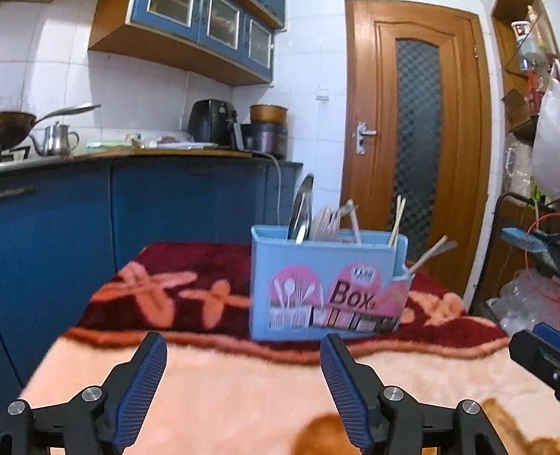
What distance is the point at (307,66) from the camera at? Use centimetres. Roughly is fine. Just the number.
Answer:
158
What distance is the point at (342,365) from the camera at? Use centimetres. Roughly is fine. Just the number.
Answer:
9
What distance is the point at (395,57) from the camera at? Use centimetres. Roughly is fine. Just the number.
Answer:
130
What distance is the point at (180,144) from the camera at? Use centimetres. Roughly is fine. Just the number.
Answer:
107
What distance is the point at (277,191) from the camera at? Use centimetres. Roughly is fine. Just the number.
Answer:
154
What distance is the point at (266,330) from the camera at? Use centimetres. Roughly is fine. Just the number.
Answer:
28
